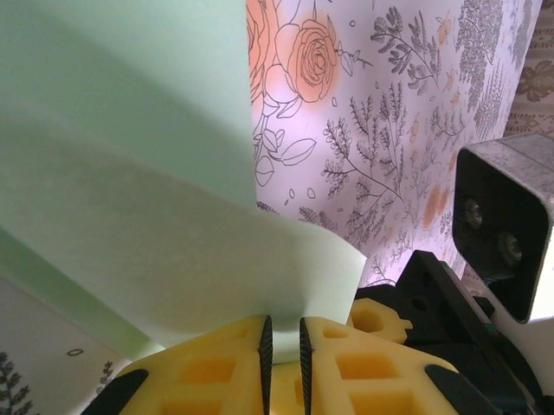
Query: The spot at x=461, y=123 — depth?
Result: 306 millimetres
Query: Please identify which of the spot at x=311, y=33 and the spot at x=426, y=22 is nearest the camera.
Result: the spot at x=311, y=33
Query: between the spot at x=415, y=296 and the spot at x=227, y=124 which is further from camera
Result: the spot at x=415, y=296
